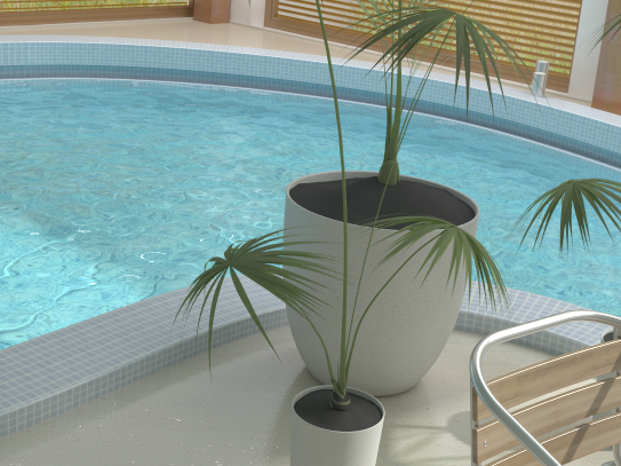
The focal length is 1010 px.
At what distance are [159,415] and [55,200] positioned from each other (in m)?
2.94

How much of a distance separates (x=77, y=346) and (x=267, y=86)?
6259mm

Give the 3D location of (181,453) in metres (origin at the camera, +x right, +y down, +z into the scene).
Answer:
(-0.38, 0.65, 3.05)

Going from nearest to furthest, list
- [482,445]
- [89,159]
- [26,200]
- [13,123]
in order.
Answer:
[482,445] < [26,200] < [89,159] < [13,123]

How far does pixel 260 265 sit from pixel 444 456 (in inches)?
41.3

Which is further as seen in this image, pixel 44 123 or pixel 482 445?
pixel 44 123

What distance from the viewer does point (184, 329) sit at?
3.66 metres

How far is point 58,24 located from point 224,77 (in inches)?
79.0

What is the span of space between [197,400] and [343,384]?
0.82 m

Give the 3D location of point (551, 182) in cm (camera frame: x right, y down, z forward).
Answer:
(174, -36, 724)

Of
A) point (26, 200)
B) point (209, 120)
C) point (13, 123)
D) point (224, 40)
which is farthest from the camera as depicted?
point (224, 40)

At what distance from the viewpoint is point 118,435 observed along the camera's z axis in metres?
3.12

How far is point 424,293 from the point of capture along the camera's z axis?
3238 mm

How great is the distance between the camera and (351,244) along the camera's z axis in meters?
3.17

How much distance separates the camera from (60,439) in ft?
10.1

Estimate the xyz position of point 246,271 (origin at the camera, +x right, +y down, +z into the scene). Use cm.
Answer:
(-16, 9, 250)

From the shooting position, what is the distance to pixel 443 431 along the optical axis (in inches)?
130

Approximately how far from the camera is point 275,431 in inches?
127

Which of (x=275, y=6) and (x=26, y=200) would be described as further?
(x=275, y=6)

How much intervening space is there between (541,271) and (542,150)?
9.37 feet

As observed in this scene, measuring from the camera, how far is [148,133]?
755 centimetres

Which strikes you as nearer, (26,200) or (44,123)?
(26,200)

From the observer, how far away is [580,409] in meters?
2.37
